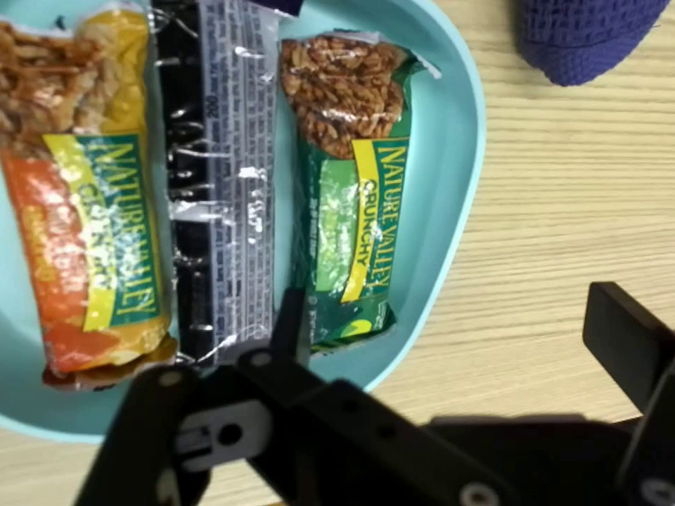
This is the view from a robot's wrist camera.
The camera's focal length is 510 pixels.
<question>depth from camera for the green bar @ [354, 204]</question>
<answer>188 mm</answer>
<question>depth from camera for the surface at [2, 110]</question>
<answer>141 mm</answer>
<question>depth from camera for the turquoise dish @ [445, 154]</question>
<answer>208 mm</answer>
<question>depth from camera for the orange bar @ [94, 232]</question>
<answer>159 mm</answer>
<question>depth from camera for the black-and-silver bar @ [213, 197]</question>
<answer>168 mm</answer>
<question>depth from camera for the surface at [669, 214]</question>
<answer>293 mm</answer>
